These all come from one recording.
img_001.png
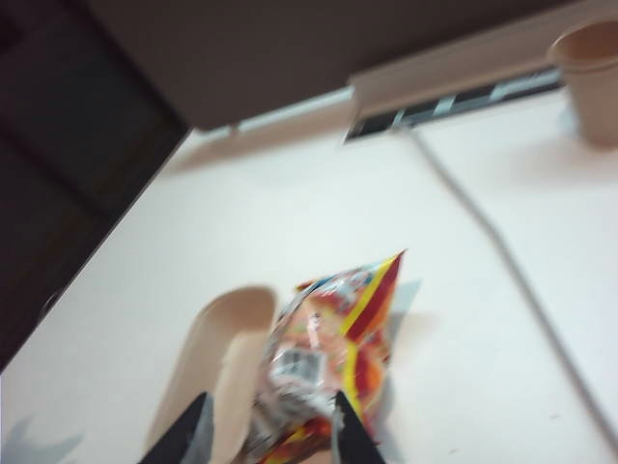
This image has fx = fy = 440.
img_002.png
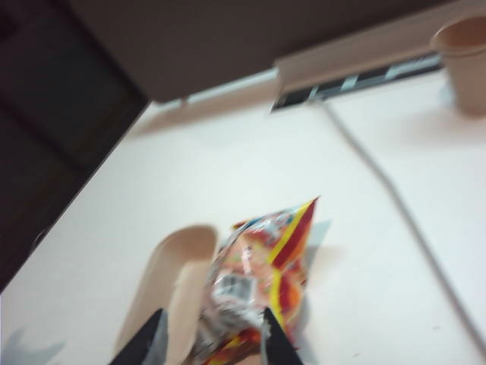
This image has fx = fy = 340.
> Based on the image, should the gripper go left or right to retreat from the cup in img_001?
left
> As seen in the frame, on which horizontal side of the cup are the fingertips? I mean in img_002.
left
